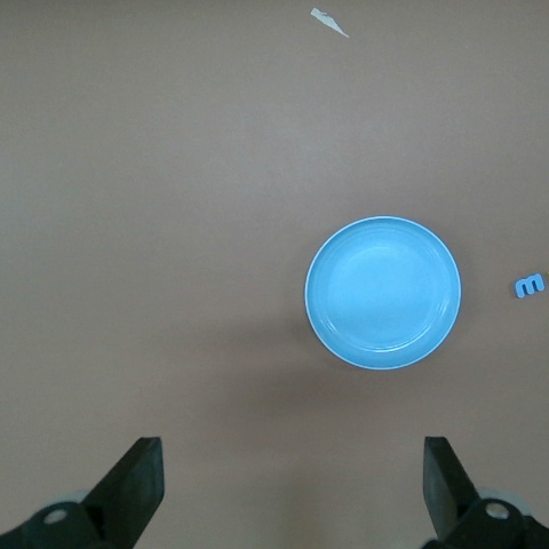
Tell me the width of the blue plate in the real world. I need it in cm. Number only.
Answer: 19.6
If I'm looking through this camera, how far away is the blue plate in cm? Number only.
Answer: 57.7
